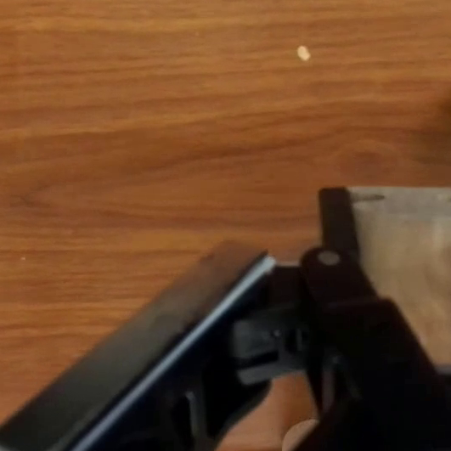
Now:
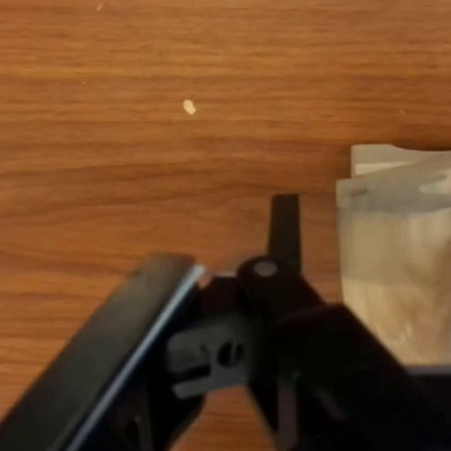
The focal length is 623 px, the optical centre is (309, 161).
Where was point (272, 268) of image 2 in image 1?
on the gripper
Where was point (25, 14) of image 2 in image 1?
out of view
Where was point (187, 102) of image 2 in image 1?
[301, 48]
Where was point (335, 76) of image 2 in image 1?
[447, 14]
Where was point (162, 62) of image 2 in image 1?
[277, 9]
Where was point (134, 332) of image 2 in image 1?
on the gripper
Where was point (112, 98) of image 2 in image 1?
[226, 48]
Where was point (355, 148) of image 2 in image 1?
out of view
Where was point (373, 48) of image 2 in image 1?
out of view
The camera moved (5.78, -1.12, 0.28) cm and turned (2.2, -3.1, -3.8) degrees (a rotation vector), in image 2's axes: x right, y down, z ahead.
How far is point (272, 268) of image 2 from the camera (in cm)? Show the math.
Match in image 1: it moves with the camera, so can't triangulate
Estimated depth ~ 12.1 cm
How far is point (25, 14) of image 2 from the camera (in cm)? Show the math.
Match in image 1: out of view, so can't triangulate
Estimated depth ~ 22.7 cm
